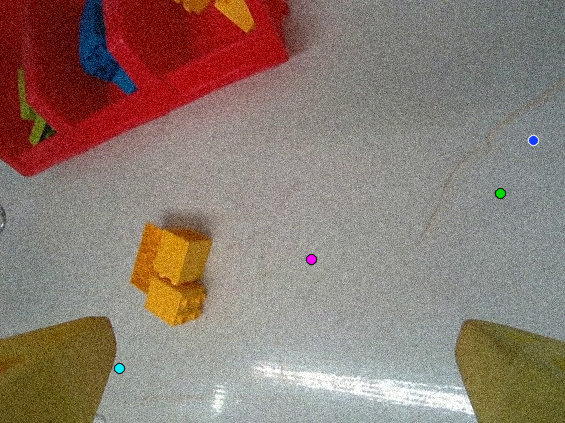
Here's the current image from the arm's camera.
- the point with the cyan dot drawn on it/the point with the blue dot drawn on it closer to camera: The point with the blue dot drawn on it.
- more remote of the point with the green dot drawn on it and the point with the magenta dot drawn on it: The point with the magenta dot drawn on it.
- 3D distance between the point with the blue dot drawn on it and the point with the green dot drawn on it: 36 mm.
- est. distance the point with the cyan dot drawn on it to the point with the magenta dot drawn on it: 258 mm.
